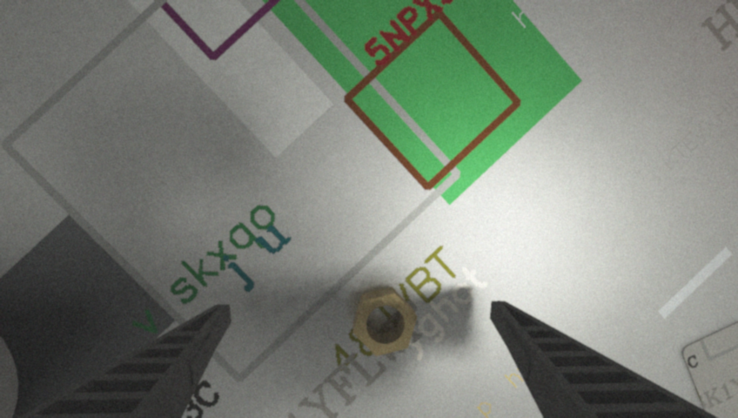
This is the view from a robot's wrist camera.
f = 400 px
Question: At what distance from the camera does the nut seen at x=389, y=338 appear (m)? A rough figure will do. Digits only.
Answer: 0.14

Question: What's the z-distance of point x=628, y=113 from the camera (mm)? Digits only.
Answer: 145

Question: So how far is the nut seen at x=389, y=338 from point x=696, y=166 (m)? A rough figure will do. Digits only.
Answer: 0.13

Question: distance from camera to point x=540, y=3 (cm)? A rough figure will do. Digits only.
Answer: 14

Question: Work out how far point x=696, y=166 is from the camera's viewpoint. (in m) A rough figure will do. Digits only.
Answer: 0.15

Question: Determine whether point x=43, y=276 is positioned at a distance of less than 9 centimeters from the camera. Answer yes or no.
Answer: no

